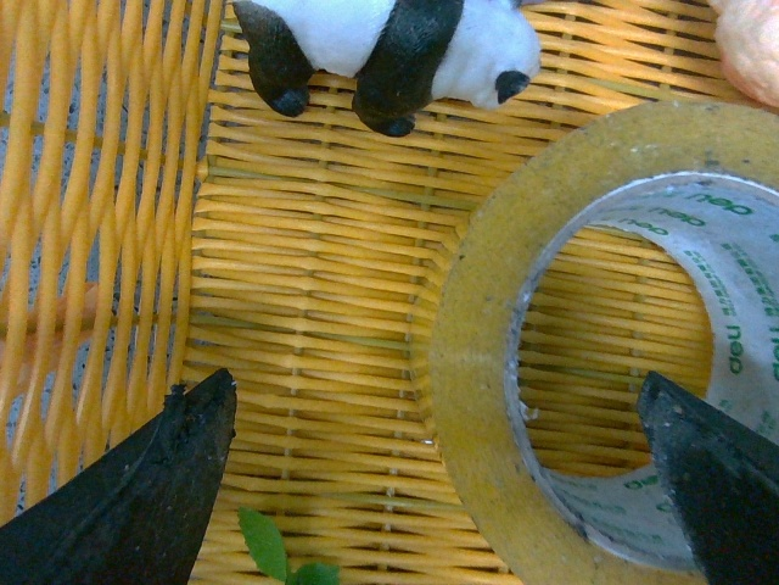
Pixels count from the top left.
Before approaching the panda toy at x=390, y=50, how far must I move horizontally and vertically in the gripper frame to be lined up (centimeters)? left: 1.0 cm and up: 6.1 cm
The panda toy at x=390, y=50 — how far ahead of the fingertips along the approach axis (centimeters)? about 4.1 cm
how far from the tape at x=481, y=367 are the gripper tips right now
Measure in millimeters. about 13 mm
